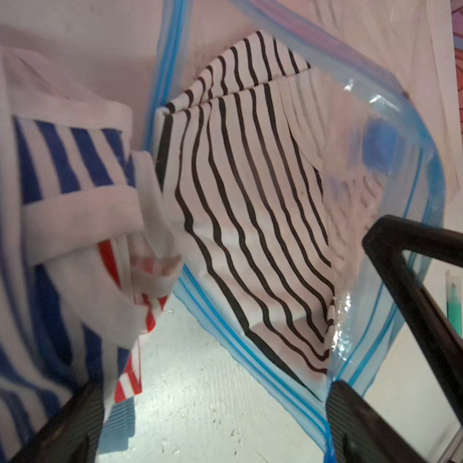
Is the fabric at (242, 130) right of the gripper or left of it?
Should be right.
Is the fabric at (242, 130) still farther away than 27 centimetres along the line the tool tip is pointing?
No
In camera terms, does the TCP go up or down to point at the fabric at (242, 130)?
Move the hand up.
